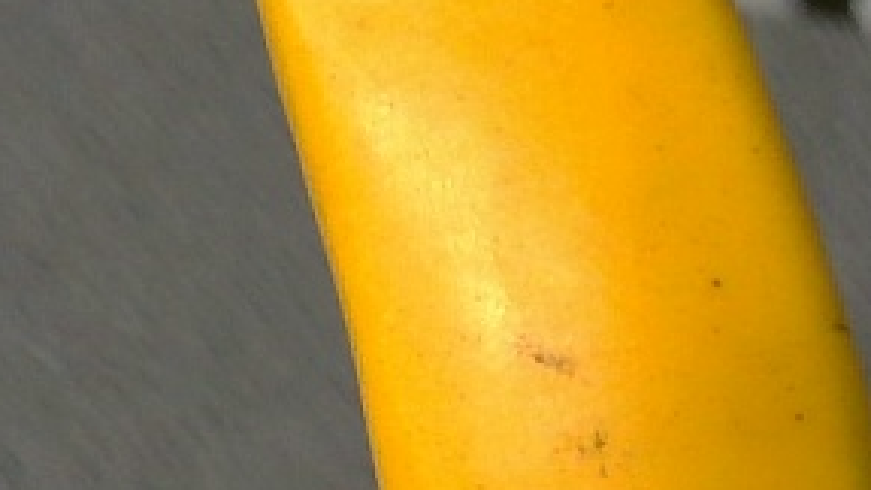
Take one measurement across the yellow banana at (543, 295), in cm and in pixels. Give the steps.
Real size ≈ 3.2 cm
Endpoints: (347, 332), (820, 243)
Size in pixels = √((820 - 347)² + (332 - 243)²) = 481 px
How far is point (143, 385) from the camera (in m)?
0.369
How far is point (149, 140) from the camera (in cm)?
43.7
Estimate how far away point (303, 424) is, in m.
0.352
